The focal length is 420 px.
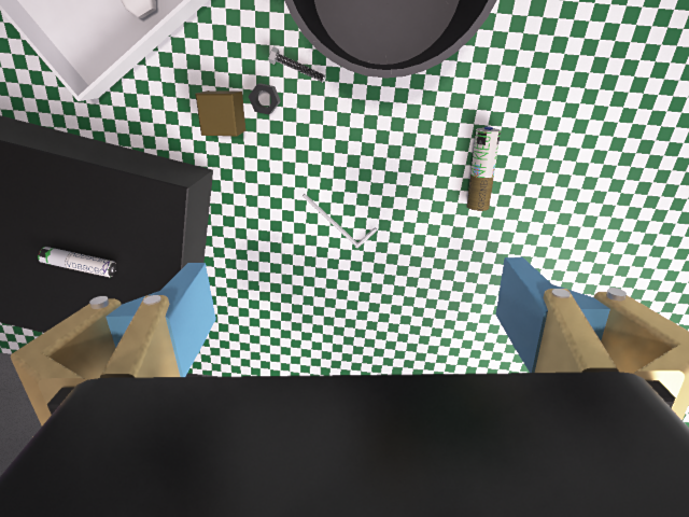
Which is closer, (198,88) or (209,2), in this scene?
(209,2)

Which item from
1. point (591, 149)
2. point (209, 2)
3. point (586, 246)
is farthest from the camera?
point (586, 246)

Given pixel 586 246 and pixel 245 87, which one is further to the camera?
pixel 586 246

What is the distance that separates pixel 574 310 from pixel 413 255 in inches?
7.80

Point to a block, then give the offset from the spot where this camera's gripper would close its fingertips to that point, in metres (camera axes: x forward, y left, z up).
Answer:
[221,112], offset (0.100, 0.076, 0.097)

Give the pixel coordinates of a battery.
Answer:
[482,168]

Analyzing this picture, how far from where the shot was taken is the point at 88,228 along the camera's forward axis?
26.4cm

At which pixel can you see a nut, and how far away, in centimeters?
(255,98), 25.8 centimeters

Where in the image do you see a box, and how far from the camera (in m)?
[90, 219], 0.261 m

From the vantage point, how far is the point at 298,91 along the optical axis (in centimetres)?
26.1

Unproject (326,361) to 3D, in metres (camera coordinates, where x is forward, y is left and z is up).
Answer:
(0.353, 0.015, -0.086)

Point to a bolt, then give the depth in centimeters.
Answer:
(294, 65), 24.9 centimeters

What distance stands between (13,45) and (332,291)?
0.258 metres

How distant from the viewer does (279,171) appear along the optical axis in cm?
28.4

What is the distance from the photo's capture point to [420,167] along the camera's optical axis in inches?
10.87

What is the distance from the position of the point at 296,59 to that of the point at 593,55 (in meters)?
0.172

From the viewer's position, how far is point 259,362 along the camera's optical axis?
358 millimetres

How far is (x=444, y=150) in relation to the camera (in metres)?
0.270

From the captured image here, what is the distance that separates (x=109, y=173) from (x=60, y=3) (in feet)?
0.337

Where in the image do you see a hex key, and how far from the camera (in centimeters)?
[337,226], 29.6 centimeters

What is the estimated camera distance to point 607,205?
27.9 cm

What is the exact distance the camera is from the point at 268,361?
357 millimetres

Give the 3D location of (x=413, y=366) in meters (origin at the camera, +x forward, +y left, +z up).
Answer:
(0.349, -0.058, -0.090)
